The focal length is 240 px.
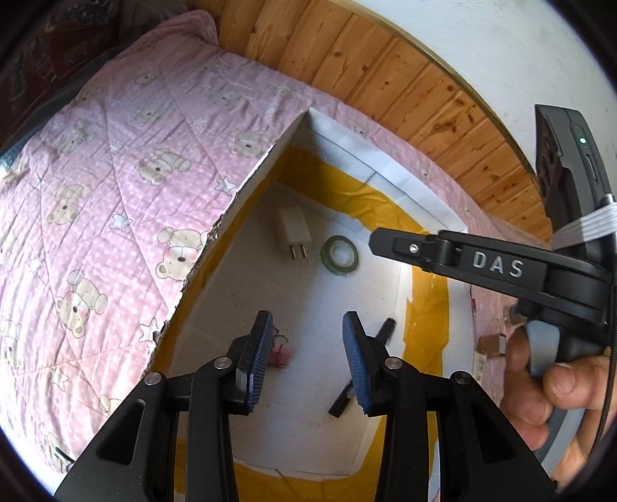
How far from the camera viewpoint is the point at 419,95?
1.289ft

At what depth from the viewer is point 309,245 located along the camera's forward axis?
275mm

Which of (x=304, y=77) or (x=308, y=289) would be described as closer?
(x=308, y=289)

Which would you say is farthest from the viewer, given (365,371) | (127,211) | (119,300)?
(127,211)

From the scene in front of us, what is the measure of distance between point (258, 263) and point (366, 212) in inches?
5.42

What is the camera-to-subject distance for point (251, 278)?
0.233 metres

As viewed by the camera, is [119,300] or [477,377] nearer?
[119,300]

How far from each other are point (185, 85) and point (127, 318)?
0.382m

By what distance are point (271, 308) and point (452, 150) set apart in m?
0.570

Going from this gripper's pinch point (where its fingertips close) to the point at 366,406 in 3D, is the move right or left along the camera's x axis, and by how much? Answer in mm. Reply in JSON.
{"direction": "right", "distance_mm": 21}

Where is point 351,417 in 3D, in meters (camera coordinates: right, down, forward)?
(0.051, 0.178, 0.216)

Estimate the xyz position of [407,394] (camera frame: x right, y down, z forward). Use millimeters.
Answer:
(32, 43, 60)

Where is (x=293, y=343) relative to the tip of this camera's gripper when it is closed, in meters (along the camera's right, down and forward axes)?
(-0.012, 0.052, 0.095)

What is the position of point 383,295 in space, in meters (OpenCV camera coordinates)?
(0.101, 0.051, 0.294)

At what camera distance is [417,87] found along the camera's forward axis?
376 millimetres

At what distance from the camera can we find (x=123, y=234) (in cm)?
19.1

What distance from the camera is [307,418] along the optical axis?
0.654 ft

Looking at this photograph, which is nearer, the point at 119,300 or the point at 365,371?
the point at 365,371

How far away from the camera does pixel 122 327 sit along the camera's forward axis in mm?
163

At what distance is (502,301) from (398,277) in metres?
0.427

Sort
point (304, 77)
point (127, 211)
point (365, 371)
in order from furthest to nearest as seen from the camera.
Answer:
1. point (304, 77)
2. point (127, 211)
3. point (365, 371)

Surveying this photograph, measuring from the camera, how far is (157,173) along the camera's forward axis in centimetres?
22.9

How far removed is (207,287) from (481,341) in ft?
1.598

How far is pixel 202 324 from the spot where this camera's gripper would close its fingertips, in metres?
0.118

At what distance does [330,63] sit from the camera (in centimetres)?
38.8

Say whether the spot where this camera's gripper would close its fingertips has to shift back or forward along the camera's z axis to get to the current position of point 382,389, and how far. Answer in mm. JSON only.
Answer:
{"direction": "back", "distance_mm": 62}

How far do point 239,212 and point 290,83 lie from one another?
16.00 inches
